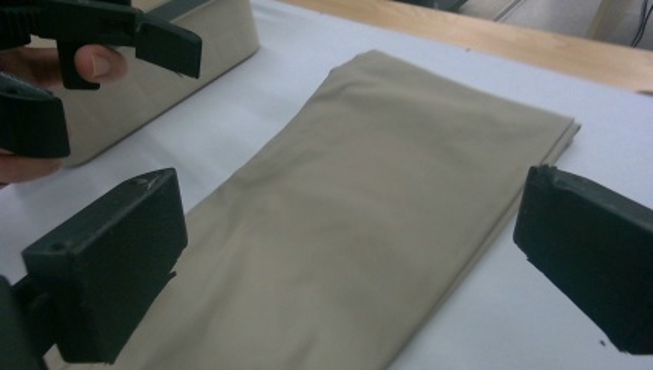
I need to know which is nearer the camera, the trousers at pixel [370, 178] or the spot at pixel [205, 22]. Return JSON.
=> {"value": "trousers at pixel [370, 178]"}
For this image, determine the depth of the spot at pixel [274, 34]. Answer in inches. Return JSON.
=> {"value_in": 16}
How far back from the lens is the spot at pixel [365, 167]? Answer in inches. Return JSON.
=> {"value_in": 10}
